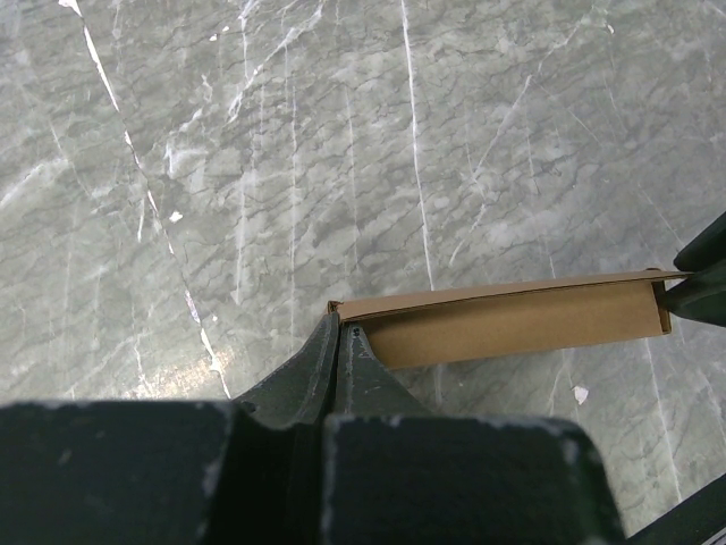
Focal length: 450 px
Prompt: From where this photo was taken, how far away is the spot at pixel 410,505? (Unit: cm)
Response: 2.9 cm

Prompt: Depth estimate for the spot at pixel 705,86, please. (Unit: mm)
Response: 317 mm

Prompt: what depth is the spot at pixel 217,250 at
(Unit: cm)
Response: 24.1 cm

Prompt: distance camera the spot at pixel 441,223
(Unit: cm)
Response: 26.2 cm

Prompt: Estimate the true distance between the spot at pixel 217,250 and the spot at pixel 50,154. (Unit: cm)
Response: 10.8 cm

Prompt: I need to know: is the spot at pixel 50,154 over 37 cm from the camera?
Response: No

